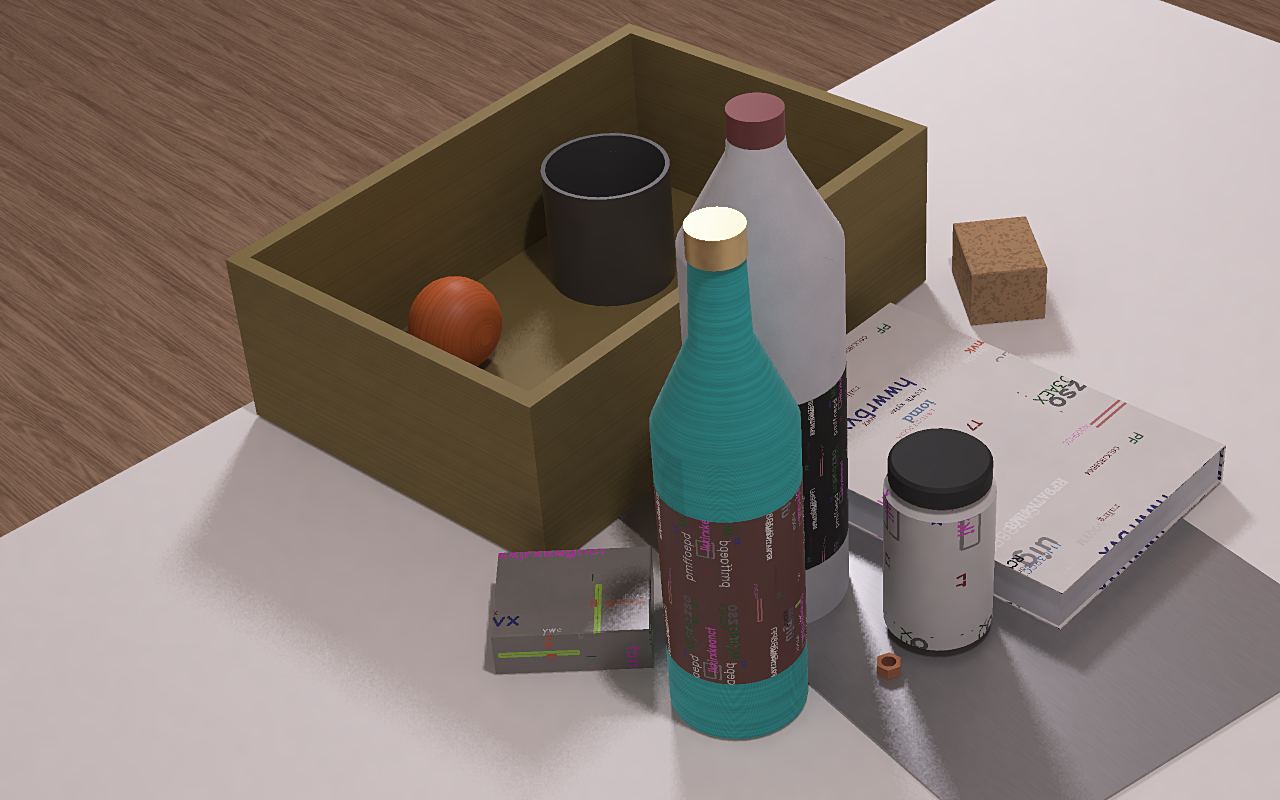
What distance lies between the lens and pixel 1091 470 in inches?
53.09

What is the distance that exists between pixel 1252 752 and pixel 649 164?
603 mm

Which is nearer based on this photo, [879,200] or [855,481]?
[855,481]

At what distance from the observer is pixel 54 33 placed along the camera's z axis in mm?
3399

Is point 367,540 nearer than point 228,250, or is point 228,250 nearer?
point 367,540

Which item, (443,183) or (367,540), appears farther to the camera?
(443,183)

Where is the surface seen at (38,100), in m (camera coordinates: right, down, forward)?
(-0.847, -0.422, 3.233)

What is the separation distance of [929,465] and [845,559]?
108mm

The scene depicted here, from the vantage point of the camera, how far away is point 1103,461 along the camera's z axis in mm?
1355

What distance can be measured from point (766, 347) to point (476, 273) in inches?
17.98

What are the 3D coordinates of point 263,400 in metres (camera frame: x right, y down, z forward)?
(-0.243, 0.000, 1.478)

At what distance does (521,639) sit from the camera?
1.266 m

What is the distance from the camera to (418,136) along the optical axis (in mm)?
3082

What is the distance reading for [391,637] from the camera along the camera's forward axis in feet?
4.309

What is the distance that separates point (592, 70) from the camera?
161.3 centimetres

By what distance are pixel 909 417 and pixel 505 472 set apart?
0.255m

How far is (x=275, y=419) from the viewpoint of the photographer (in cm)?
148.0
